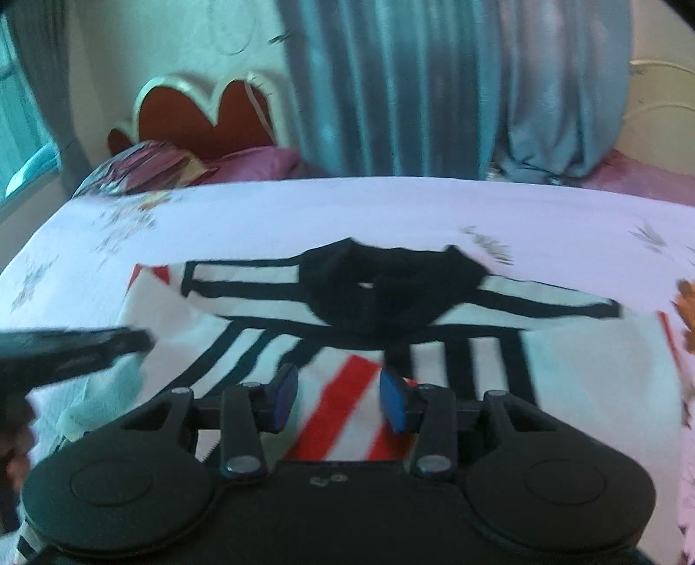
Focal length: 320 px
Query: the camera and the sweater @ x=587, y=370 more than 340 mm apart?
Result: no
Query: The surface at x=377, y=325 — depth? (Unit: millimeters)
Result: Close to 224 mm.
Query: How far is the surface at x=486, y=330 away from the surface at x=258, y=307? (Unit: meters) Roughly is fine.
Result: Around 0.17 m, point to point.
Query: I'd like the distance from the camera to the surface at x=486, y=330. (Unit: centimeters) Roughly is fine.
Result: I'd estimate 20 cm.
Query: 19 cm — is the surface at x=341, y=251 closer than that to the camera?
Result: no
